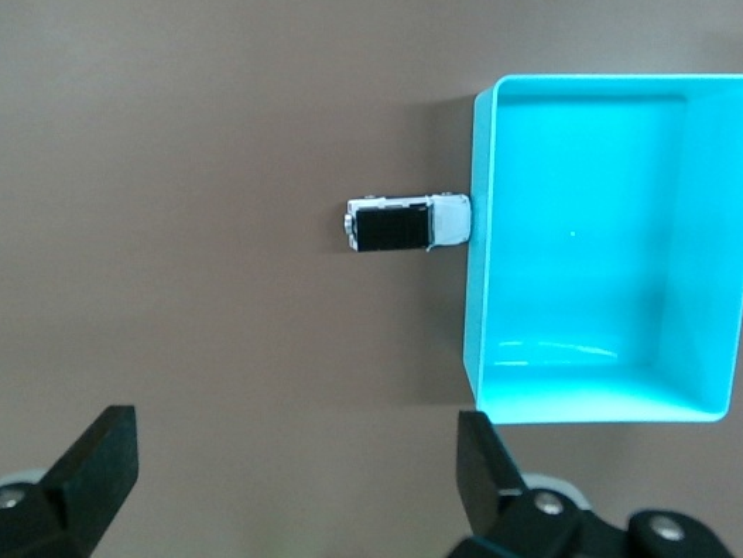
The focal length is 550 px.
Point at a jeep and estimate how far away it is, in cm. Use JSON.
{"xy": [408, 222], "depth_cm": 53.3}
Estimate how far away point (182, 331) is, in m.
0.601
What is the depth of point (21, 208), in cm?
57.4
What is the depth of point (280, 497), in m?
0.641
